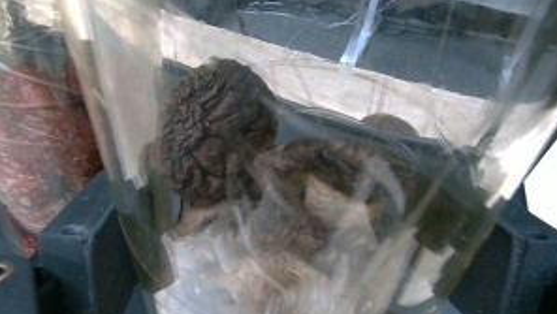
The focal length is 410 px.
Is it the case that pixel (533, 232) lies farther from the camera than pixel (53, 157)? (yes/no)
No
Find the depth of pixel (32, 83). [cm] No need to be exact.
11
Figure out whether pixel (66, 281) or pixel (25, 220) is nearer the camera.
pixel (66, 281)
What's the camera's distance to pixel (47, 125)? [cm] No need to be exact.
12
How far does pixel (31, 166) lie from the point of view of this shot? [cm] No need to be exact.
13
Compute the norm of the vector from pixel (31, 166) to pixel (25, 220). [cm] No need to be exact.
3
